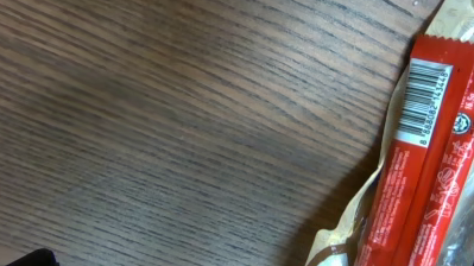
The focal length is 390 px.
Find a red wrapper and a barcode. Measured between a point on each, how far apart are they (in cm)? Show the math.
Red wrapper: pixel (456, 70), depth ≈ 14.4 cm
Barcode: pixel (428, 74), depth ≈ 14.8 cm
Offset in the image plane ≈ 0.9 cm
Depth offset = 14.8 - 14.4 = 0.4 cm
Straight-line distance = √(offset in the image plane² + depth offset²) = √(0.9² + 0.4²) = 1.0 cm
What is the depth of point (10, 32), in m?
0.147
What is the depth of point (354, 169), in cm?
17.0
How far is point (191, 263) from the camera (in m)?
0.178
